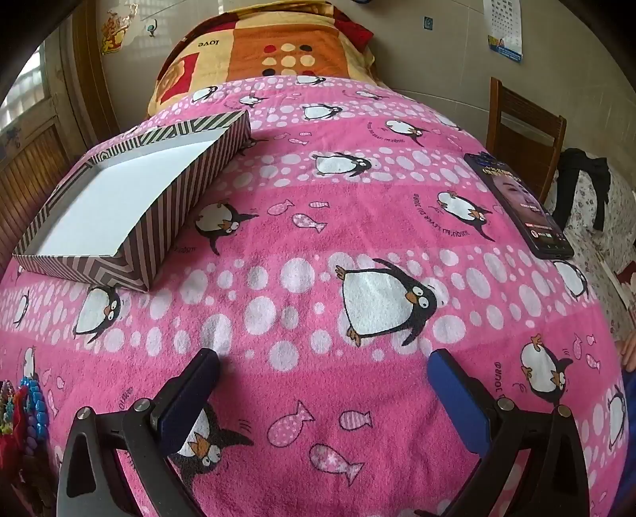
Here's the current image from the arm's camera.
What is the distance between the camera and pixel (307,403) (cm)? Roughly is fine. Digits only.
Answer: 9
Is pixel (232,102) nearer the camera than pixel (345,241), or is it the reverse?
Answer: pixel (345,241)
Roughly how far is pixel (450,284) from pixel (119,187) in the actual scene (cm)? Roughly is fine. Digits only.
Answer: 35
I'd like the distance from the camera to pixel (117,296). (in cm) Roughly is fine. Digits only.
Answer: 12
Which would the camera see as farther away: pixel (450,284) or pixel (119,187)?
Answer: pixel (119,187)
